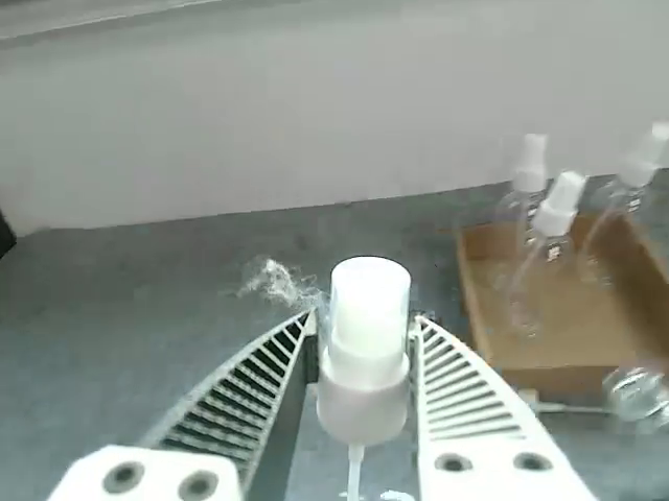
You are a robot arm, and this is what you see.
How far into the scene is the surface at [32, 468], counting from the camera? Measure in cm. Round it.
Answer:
36 cm
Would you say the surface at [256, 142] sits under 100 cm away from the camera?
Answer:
yes
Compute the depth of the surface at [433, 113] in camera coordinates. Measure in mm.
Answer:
492 mm
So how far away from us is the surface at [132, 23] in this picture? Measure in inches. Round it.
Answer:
17 in
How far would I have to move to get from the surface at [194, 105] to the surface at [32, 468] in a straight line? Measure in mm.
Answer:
349 mm
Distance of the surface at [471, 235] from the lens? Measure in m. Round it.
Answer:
0.45 m
